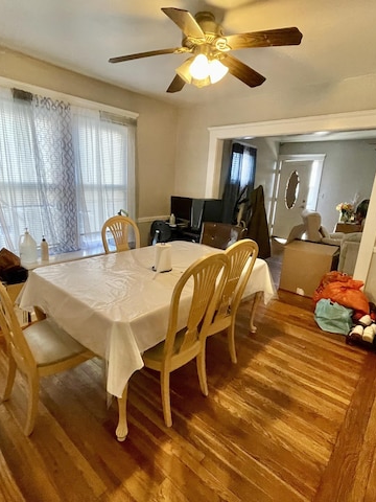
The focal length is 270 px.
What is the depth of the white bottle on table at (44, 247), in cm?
263.1
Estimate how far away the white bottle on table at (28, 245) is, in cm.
255.9
